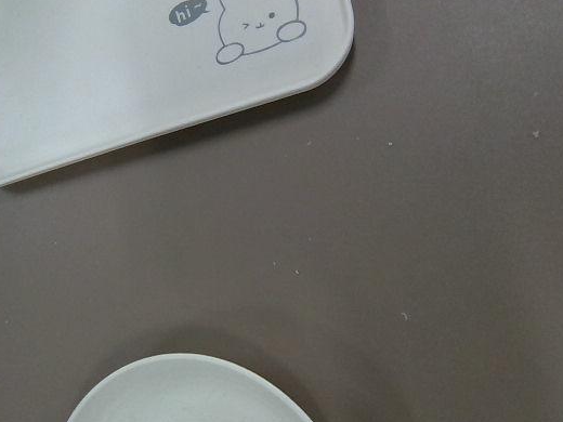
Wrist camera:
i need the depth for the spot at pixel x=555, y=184 25.1 centimeters
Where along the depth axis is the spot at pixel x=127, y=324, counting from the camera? 32.6 centimeters
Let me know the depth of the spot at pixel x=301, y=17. 30.1 centimeters
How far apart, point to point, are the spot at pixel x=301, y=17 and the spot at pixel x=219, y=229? 13.7 centimeters
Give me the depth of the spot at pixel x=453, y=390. 25.8 centimeters
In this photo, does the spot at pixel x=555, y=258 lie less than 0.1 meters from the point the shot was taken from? No
